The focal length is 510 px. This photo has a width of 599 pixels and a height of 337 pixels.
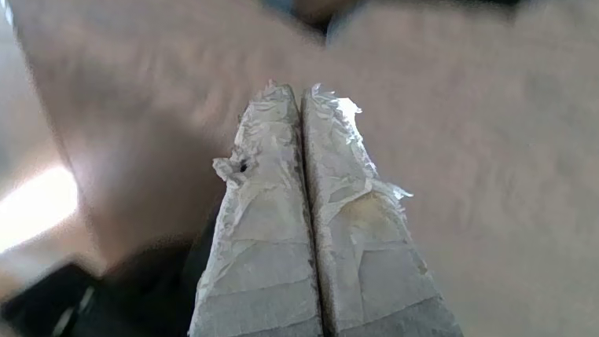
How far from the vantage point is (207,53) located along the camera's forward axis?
0.453m

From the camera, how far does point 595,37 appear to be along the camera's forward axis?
28.2 cm

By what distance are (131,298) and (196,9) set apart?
24.8 cm

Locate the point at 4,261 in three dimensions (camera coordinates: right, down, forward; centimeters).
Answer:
(-74.1, 23.5, 123.2)

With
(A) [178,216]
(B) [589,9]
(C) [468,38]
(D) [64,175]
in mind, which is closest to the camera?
(B) [589,9]

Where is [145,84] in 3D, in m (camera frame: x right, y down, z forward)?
(-0.165, -0.090, 0.532)

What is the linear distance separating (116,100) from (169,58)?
13.2 centimetres

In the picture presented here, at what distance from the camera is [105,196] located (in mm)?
726

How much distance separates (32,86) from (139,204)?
0.228m

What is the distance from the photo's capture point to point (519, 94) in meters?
0.321

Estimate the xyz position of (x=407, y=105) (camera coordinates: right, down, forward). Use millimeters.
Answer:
(76, -45, 368)

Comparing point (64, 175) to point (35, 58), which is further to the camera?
point (64, 175)

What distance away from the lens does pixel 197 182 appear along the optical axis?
0.572 meters

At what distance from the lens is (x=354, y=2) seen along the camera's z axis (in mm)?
347

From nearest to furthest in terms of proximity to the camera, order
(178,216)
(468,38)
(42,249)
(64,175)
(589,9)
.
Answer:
(589,9)
(468,38)
(178,216)
(64,175)
(42,249)

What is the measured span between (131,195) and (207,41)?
31.4 centimetres

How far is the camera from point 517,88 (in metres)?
0.319

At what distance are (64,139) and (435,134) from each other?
55.1 centimetres

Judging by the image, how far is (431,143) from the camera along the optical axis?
1.230 feet

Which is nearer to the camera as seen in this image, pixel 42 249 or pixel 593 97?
pixel 593 97

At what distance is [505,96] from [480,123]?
26mm

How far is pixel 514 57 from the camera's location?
1.020 feet
